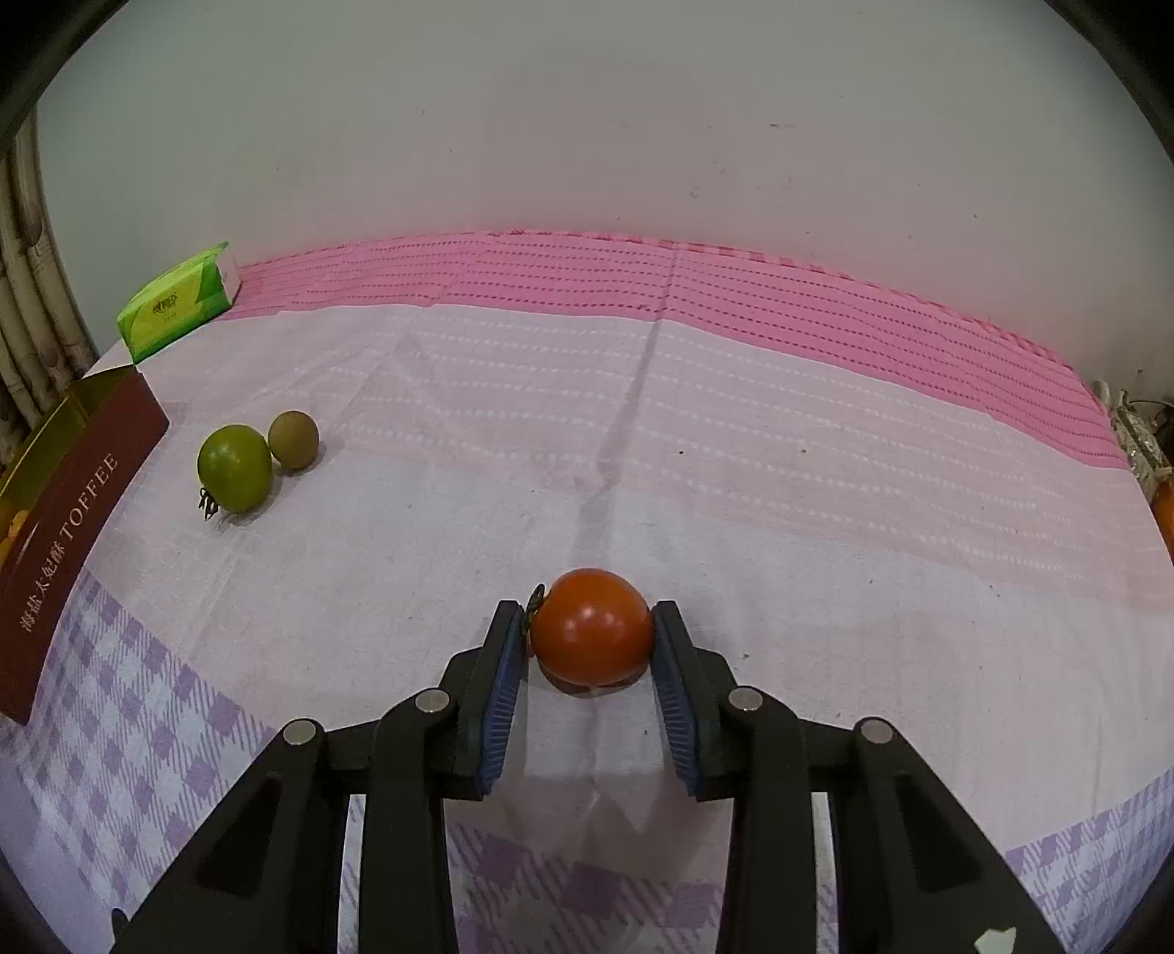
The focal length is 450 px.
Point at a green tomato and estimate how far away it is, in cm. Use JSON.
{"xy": [235, 468], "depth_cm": 13.7}
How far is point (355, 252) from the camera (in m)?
0.35
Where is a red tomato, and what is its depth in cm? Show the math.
Position in the image: (591, 624)
Edges: (530, 634), (652, 625)
Apparent size = sqrt((652 - 530)^2 + (634 - 625)^2) = 122 px
Actual size: about 3.0 cm
Depth = focal length * actual size / apparent size = 450 * 3.0 / 122 = 11.1 cm
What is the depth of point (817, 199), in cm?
26.6
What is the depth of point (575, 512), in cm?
15.4
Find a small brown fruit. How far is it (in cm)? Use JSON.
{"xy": [294, 439], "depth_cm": 15.7}
